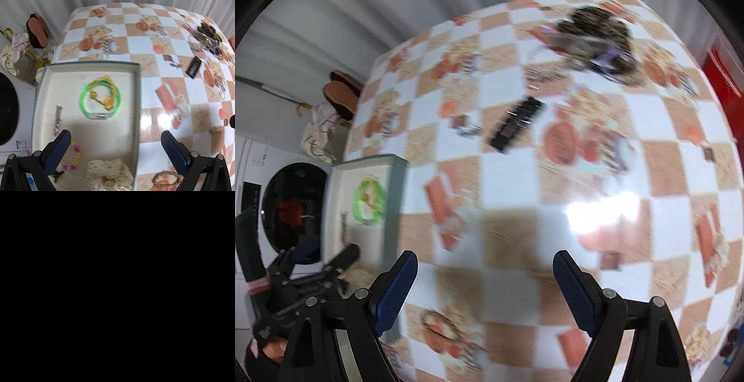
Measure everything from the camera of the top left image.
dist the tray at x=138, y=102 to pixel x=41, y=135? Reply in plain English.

approx 22.4 centimeters

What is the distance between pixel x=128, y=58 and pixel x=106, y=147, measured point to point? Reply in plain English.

Roughly 20.0 centimeters in a straight line.

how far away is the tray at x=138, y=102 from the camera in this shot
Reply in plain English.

It's 18.6 centimeters away.

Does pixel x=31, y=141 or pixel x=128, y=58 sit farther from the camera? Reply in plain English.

It's pixel x=128, y=58.

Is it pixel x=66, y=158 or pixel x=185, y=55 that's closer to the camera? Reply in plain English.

That's pixel x=66, y=158.

